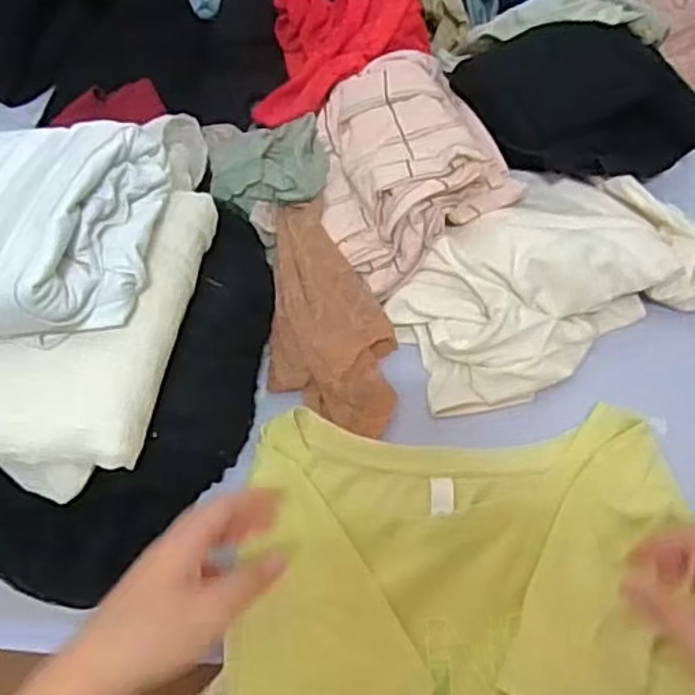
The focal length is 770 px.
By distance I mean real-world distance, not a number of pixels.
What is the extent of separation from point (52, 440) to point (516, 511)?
11.93 inches

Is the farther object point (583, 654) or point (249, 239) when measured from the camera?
point (249, 239)

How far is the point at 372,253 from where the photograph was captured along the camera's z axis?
23.60 inches

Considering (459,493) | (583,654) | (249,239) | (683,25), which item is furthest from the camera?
(683,25)

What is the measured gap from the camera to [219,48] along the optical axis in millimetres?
767

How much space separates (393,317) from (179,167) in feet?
0.662

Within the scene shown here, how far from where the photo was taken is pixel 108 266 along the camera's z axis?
467mm

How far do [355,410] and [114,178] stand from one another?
231 mm

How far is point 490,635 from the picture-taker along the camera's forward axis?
0.499 meters

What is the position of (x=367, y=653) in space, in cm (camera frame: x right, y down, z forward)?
(1.3, 19.1, 48.3)

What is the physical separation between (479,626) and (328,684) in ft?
0.344

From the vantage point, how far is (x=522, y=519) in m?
0.520

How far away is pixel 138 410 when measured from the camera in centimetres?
47.1

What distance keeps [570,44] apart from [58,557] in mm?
564

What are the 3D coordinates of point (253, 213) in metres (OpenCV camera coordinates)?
(-0.074, -0.106, 0.603)

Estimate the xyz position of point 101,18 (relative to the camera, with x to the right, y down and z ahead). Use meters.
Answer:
(-0.240, -0.322, 0.740)

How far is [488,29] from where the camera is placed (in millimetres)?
672

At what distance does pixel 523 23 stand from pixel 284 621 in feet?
1.698

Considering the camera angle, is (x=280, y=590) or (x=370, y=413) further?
(x=370, y=413)

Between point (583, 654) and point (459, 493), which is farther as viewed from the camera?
point (459, 493)

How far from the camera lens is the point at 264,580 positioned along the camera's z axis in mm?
415

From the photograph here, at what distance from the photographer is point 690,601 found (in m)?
0.398

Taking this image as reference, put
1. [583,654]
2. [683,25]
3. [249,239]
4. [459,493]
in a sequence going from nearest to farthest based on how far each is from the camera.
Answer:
1. [583,654]
2. [459,493]
3. [249,239]
4. [683,25]
